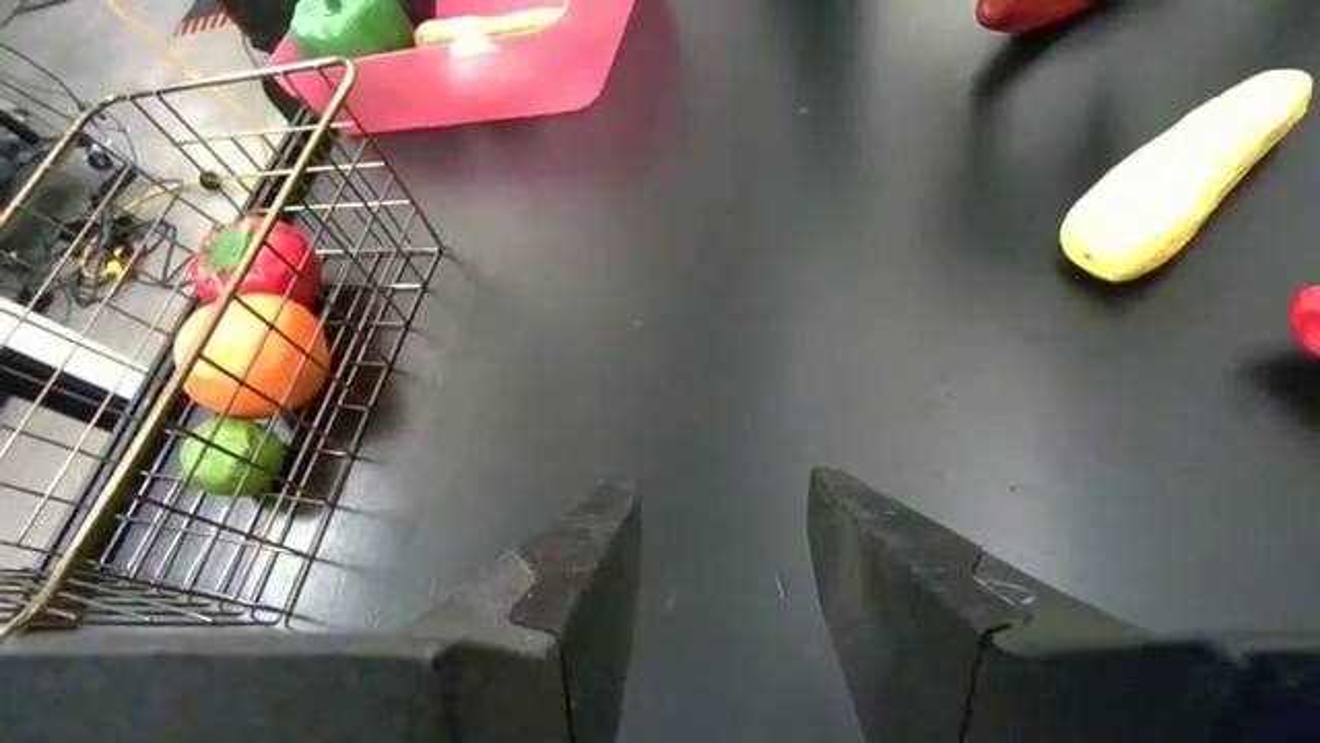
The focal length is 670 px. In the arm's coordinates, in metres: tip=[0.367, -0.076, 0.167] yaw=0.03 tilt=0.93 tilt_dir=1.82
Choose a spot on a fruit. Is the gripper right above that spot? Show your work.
Fruit: pixel (232, 453)
Going straight down, the gripper lands at: (822, 656)
Error right in the picture ≈ -0.262 m
Error up in the picture ≈ 0.093 m
Picture right, in the arm's axes = (cos(yaw), sin(yaw)) = (cos(0.03), sin(0.03)) = (1.000, 0.030)
Picture up, in the arm's axes = (-sin(yaw), cos(yaw)) = (-0.030, 1.000)
Move = error right * picture right + error up * picture up = -0.262 * (1.000, 0.030) + 0.093 * (-0.030, 1.000) = (-0.265, 0.085) m
Goal = tip + move = (0.367, -0.076) + (-0.265, 0.085) = (0.102, 0.009) m
Length of the move = sqrt((-0.265)^2 + 0.085^2) = 0.278 m
Lined up (within 0.02 m)? 0.278 >= 0.02, so no
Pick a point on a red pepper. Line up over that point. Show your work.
Red pepper: pixel (221, 256)
Going straight down, the gripper lands at: (822, 656)
Error right in the picture ≈ -0.317 m
Error up in the picture ≈ 0.223 m
Picture right, in the arm's axes = (cos(yaw), sin(yaw)) = (cos(0.03), sin(0.03)) = (1.000, 0.030)
Picture up, in the arm's axes = (-sin(yaw), cos(yaw)) = (-0.030, 1.000)
Move = error right * picture right + error up * picture up = -0.317 * (1.000, 0.030) + 0.223 * (-0.030, 1.000) = (-0.324, 0.213) m
Goal = tip + move = (0.367, -0.076) + (-0.324, 0.213) = (0.043, 0.137) m
Length of the move = sqrt((-0.324)^2 + 0.213^2) = 0.388 m
Lined up before the move (within 0.02 m)? 0.388 >= 0.02, so no
